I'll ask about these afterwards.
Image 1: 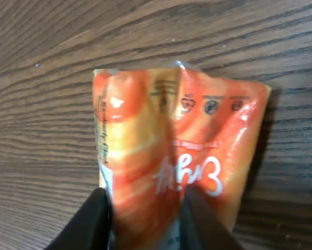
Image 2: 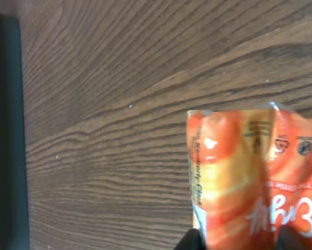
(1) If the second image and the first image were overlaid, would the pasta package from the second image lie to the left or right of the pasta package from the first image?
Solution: right
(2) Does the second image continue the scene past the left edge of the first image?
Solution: yes
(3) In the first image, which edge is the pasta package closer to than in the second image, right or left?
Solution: left
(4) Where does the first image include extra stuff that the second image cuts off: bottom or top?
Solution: bottom
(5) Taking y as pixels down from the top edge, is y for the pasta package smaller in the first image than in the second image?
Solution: yes
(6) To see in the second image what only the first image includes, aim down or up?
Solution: down
